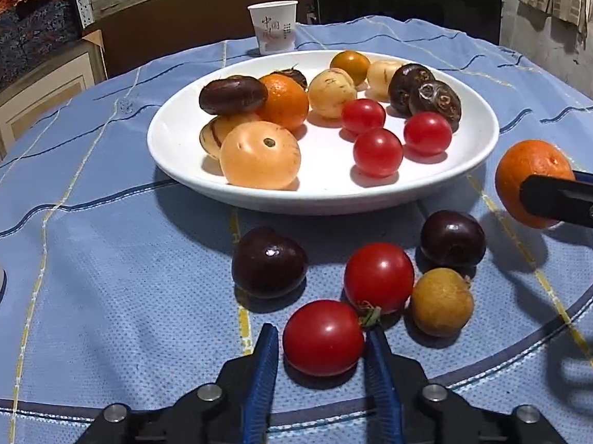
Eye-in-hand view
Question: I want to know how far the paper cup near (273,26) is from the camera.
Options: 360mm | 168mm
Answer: 360mm

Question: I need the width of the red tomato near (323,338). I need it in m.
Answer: 0.031m

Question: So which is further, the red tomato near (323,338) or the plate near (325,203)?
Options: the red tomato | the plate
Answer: the plate

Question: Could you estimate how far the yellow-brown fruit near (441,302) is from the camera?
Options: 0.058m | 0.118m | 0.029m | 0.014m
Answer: 0.118m

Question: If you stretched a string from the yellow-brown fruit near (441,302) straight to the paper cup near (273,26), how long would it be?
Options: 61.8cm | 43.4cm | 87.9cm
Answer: 43.4cm

